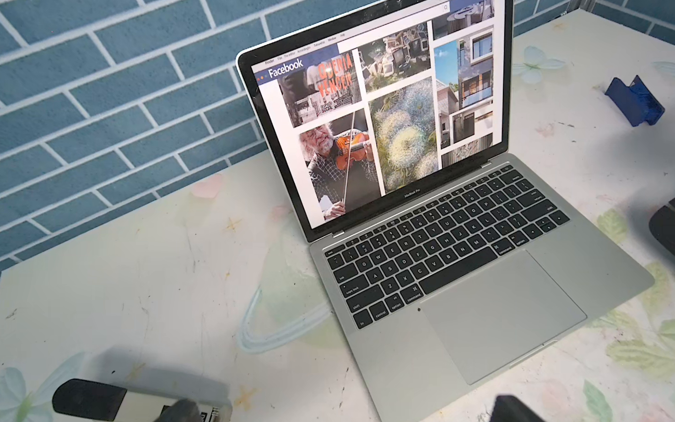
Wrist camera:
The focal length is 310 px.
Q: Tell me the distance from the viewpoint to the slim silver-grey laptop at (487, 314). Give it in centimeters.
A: About 30.7 centimeters.
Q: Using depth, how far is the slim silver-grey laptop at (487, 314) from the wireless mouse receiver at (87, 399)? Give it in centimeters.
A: About 38.5 centimeters.
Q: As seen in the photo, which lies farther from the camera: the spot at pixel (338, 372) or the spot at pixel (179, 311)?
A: The spot at pixel (179, 311).
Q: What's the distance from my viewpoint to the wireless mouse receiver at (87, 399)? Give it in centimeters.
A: About 27.4 centimeters.
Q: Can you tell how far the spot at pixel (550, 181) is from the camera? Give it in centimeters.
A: About 39.8 centimeters.
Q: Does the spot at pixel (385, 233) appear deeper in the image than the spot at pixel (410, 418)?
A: Yep.
